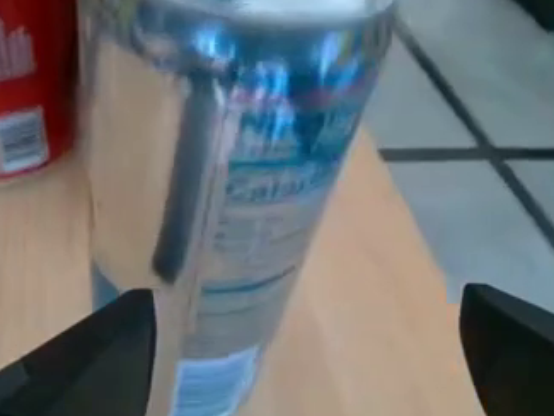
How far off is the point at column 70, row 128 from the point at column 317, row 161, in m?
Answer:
Best guess: 0.143m.
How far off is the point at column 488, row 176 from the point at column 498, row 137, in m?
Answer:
Best guess: 0.344m.
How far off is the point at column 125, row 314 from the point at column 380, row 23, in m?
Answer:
Best guess: 0.070m.
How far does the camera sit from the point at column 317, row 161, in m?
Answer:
The camera is 0.116m from the point at column 317, row 161.
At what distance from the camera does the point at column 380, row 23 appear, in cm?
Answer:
The depth is 10.5cm.
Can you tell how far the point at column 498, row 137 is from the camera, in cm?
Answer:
Around 229.9cm.
